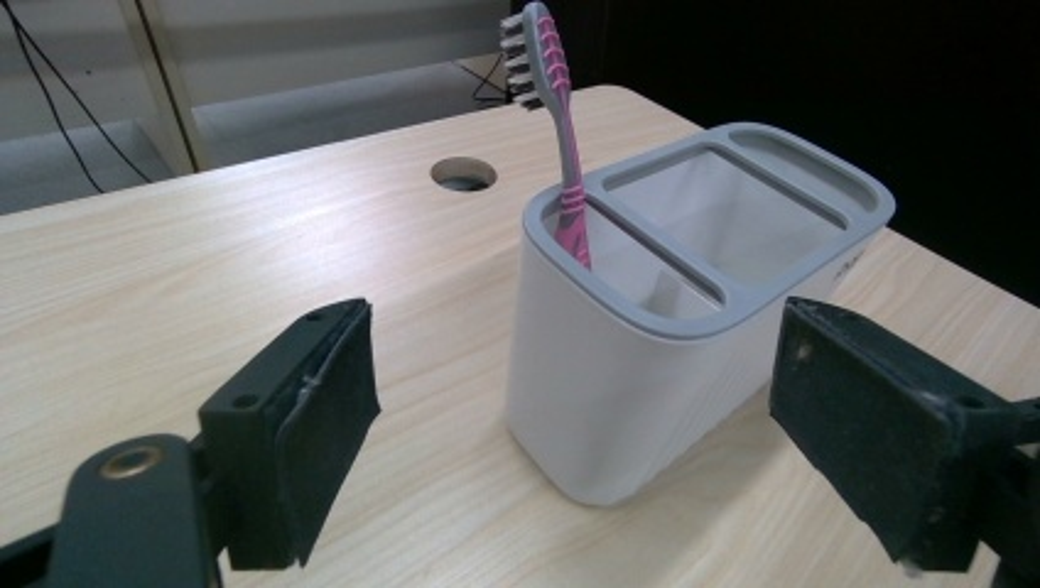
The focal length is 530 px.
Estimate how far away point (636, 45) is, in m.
1.362
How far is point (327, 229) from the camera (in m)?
0.332
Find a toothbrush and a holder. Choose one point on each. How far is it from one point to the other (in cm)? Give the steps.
Toothbrush: at (567, 140), depth ≈ 17.0 cm
Holder: at (661, 331), depth ≈ 13.9 cm
Gap across the image ≈ 6.3 cm
Depth gap = 17.0 - 13.9 = 3.1 cm
Straight-line distance = √(gap across the image² + depth gap²) = √(6.3² + 3.1²) = 7.0 cm
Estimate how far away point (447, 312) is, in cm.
29.1
